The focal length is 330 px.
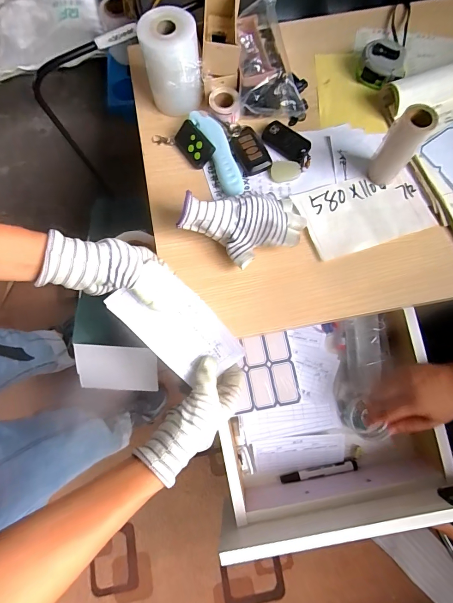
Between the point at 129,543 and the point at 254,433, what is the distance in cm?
83.4

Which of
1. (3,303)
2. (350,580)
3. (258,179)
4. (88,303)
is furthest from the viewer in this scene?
(3,303)

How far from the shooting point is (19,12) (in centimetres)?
129.2

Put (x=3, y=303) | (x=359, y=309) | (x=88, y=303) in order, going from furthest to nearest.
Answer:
(x=3, y=303) > (x=88, y=303) > (x=359, y=309)

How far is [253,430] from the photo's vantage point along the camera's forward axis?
536 millimetres

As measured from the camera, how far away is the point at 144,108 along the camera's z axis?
50.3 cm

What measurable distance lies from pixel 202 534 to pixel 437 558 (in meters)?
0.703

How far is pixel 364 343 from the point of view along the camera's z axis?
0.540 m

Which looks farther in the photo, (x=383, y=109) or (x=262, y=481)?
(x=262, y=481)

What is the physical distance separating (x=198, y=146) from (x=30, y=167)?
3.776 feet

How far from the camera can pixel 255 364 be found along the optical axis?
1.755 feet

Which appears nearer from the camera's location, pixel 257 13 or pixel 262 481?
pixel 257 13

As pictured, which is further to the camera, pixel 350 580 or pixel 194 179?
pixel 350 580

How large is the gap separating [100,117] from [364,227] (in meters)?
1.369

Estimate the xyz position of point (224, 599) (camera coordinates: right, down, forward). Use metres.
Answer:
(-0.007, 0.893, 0.980)

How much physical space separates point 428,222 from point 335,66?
0.283 metres

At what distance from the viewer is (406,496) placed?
475 millimetres

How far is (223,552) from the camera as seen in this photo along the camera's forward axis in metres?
0.431

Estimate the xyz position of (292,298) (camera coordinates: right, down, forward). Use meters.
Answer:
(0.085, -0.003, 0.425)

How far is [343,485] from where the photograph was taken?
0.515m

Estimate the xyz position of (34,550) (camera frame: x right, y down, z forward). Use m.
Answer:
(-0.153, 0.198, 0.261)

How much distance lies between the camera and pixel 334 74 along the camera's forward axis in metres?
0.506

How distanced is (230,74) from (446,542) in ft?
4.323
